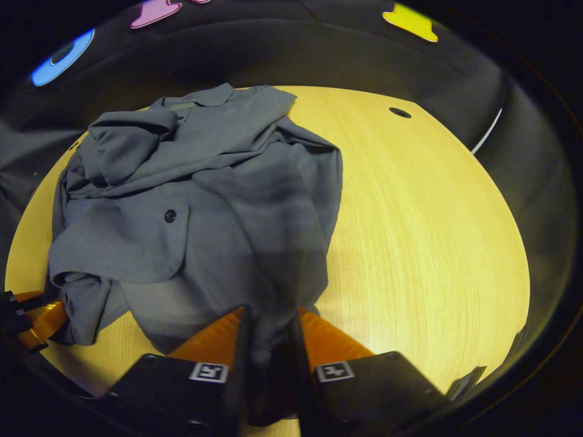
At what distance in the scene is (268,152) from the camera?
0.243 meters

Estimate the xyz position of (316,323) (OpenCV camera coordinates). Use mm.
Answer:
(17, 72, 108)

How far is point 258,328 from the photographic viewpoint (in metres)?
0.123

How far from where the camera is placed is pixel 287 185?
0.652 feet

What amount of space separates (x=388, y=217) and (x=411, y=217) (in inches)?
1.20

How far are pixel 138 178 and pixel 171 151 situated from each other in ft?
0.191

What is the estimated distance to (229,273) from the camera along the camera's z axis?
15.0 centimetres

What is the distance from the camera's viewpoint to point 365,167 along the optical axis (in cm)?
24.5

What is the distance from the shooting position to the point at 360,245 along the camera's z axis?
0.181 metres

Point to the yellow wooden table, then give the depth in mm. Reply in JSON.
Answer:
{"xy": [420, 232], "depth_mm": 190}

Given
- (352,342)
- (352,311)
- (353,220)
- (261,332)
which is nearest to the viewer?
(352,342)

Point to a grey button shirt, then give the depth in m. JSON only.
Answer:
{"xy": [204, 201], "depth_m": 0.190}

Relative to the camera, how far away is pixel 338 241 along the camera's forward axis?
183 millimetres

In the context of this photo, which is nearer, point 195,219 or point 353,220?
point 195,219

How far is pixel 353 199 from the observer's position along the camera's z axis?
21.4 cm

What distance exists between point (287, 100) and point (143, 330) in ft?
1.458

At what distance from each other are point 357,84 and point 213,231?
0.574 metres

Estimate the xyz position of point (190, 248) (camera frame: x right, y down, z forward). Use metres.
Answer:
(-0.085, 0.028, 0.156)

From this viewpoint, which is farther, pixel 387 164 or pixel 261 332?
pixel 387 164
